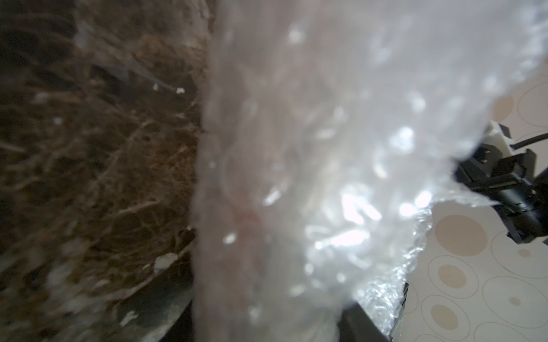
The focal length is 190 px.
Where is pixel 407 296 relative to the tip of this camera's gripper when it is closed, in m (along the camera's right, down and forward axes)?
(0.434, 0.324, 0.514)

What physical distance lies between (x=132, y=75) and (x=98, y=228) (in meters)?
0.053

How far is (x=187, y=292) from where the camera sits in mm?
78

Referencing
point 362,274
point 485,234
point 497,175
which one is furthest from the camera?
point 485,234

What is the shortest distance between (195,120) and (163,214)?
0.041 metres

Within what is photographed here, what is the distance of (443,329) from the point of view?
21.51 inches

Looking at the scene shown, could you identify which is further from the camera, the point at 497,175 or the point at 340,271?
the point at 497,175

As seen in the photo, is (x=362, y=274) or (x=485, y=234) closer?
(x=362, y=274)

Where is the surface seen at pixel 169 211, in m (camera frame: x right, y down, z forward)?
(-0.044, 0.017, 0.084)

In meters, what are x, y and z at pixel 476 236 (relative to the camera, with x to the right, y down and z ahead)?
(0.557, 0.167, 0.519)

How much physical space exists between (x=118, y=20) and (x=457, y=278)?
81.4 cm

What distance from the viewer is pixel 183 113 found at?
0.272ft

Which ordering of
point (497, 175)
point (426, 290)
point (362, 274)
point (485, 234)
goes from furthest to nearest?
point (426, 290) > point (485, 234) > point (497, 175) > point (362, 274)

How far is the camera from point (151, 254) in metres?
0.081

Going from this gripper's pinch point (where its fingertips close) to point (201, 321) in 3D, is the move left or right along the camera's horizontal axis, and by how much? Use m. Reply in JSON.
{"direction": "left", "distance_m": 0.027}

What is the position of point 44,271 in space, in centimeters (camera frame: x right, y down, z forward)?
(-7.1, 3.0, 6.0)

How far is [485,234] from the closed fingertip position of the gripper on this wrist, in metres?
0.712

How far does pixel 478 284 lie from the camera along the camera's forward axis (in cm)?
50.8

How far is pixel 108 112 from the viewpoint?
66mm

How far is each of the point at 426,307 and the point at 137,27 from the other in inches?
33.16

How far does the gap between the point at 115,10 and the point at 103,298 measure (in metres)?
0.096

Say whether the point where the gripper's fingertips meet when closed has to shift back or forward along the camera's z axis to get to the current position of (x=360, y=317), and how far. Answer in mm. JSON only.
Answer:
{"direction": "back", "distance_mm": 24}

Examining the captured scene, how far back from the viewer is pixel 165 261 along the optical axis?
8.6 cm

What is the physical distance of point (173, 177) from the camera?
0.083 metres

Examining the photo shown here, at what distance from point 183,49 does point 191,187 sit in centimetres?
5.5

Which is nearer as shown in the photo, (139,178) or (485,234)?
(139,178)

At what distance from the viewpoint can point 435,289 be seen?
1.853 ft
